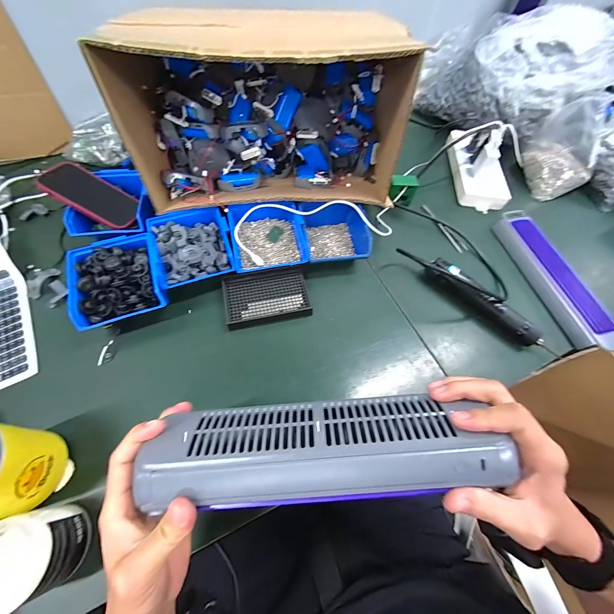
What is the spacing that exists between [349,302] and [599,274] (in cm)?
59.7

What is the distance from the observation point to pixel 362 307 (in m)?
0.48

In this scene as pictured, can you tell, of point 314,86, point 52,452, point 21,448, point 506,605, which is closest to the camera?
point 21,448

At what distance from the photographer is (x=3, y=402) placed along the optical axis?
37.8 cm

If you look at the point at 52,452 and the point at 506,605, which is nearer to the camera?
the point at 52,452

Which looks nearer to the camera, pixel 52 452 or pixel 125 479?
pixel 125 479

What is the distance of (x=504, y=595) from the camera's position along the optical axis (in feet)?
1.32

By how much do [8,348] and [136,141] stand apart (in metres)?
0.36

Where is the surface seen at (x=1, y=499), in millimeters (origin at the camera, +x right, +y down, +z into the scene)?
(-291, 184, 265)

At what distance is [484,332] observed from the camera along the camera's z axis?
0.46 meters

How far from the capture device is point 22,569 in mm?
255

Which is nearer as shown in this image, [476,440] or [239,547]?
[476,440]

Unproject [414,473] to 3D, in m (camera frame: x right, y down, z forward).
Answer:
(0.084, 0.130, 0.217)

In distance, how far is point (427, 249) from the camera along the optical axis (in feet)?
1.87

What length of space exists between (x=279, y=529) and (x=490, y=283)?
0.55m

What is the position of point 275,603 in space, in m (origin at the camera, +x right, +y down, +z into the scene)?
(-0.043, 0.399, 0.375)

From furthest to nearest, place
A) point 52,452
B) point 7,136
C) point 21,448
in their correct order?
point 7,136
point 52,452
point 21,448

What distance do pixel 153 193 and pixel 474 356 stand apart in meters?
0.57

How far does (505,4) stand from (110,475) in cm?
132.1

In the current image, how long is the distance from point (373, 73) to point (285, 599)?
850 millimetres

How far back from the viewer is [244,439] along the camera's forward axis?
0.781 ft

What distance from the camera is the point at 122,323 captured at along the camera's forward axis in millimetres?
433

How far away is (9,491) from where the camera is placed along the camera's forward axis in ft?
0.89
